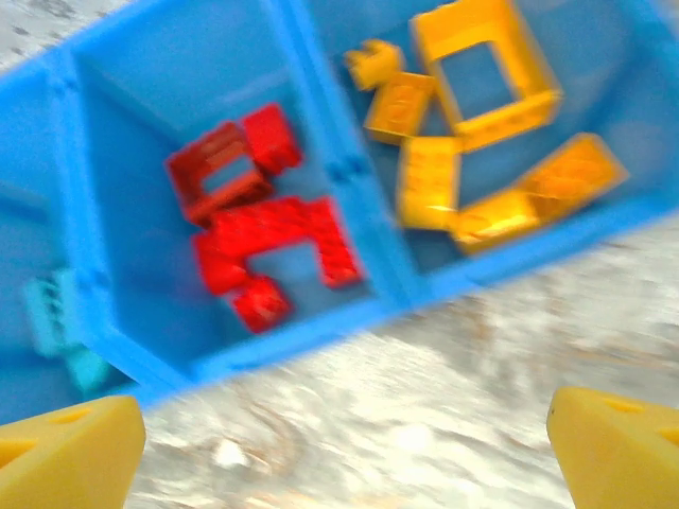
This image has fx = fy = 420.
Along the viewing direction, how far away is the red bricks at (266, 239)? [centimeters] Along the camera's viewing axis, the red bricks at (266, 239) is 29.6 centimeters out.
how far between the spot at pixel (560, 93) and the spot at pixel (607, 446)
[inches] The distance of the spot at pixel (560, 93) from the spot at pixel (607, 446) is about 10.8 inches.
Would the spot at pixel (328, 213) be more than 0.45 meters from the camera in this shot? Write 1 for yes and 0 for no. 0
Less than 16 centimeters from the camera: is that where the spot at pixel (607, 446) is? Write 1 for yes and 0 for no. 1
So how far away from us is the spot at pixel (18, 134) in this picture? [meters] The camera is separated from the spot at pixel (18, 134) by 0.325 meters.
